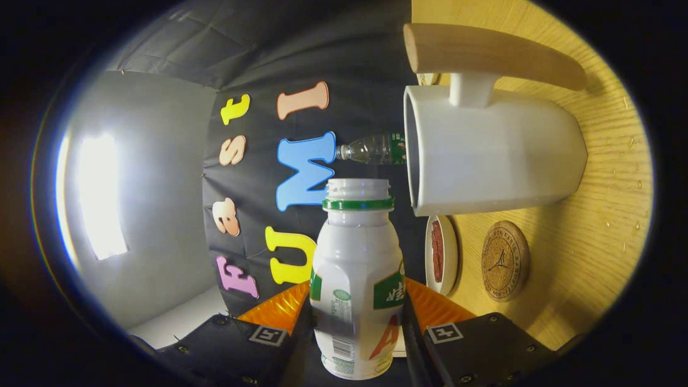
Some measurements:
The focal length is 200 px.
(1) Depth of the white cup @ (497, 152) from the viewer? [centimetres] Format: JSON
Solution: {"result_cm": 5.4}
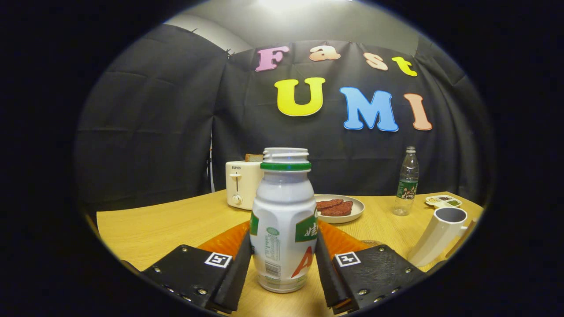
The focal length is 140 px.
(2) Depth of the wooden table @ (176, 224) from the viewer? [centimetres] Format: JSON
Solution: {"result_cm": 22.0}
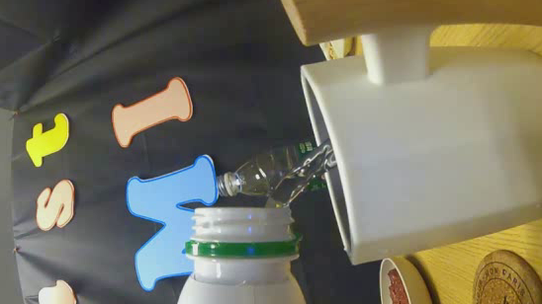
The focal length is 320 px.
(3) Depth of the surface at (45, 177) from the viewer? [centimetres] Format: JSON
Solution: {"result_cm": 102.7}
